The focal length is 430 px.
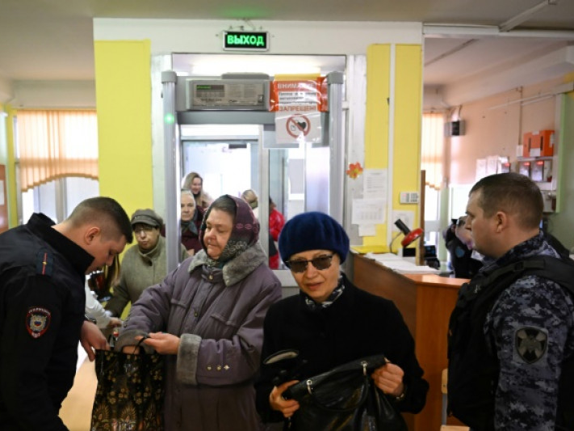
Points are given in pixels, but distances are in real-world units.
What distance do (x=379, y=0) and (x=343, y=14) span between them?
322 millimetres

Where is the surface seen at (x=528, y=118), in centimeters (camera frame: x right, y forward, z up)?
(273, 522, 110)

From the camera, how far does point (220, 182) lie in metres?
3.37

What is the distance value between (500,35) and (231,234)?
3382mm

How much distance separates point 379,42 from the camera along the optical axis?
11.8ft

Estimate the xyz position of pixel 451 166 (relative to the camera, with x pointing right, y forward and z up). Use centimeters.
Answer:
(241, 666, 72)

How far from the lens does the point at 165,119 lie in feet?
9.82

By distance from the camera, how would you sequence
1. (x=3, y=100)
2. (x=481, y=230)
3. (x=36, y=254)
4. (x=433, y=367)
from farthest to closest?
(x=3, y=100), (x=433, y=367), (x=481, y=230), (x=36, y=254)

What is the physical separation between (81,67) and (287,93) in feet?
10.0

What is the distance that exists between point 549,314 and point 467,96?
5475 millimetres

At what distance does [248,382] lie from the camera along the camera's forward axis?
159cm

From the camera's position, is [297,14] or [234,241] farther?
[297,14]

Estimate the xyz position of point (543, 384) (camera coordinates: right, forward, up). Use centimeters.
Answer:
(68, 122, -45)

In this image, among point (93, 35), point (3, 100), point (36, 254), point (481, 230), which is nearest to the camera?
point (36, 254)

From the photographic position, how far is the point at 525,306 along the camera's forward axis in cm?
127

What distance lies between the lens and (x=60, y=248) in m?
1.26

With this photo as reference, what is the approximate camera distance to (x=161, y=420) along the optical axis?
60.6 inches

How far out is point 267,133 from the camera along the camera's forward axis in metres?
3.27

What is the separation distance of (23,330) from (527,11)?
3892 millimetres

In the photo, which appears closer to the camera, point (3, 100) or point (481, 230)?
point (481, 230)

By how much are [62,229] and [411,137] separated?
3000mm

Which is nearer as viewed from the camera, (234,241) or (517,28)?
(234,241)

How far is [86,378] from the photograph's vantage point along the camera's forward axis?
7.25 feet
